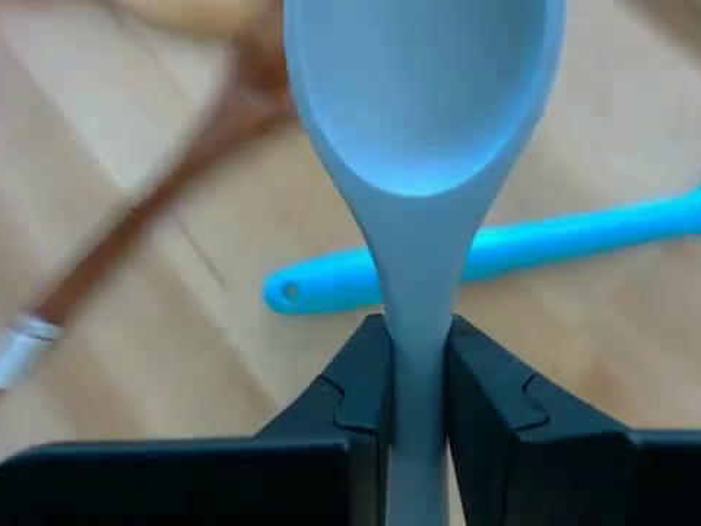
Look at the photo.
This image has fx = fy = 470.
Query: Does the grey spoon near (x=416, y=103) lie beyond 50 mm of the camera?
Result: yes
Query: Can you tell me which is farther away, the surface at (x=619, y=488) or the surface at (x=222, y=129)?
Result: the surface at (x=222, y=129)
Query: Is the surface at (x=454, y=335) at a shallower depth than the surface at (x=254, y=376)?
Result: yes
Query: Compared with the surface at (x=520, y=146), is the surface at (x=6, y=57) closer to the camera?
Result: no
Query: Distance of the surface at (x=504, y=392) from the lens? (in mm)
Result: approx. 69 mm
